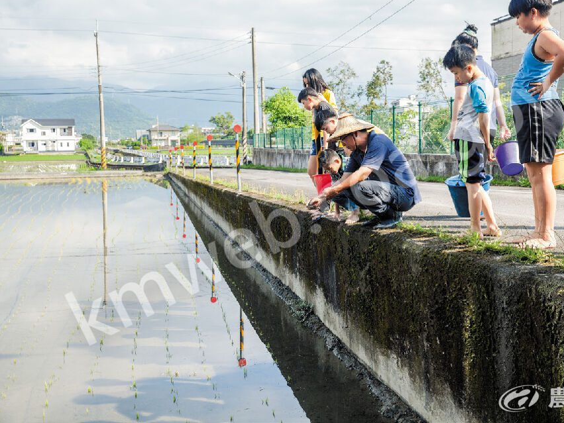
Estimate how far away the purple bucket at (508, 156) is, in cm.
430.1
